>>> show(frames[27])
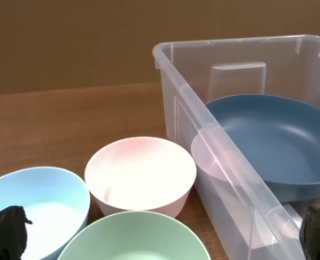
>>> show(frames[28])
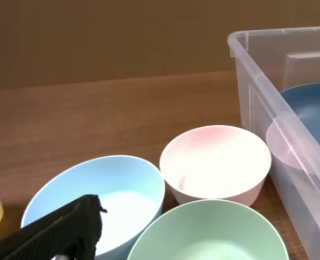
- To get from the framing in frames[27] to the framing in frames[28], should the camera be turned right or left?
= left
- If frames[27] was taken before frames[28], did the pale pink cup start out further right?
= no
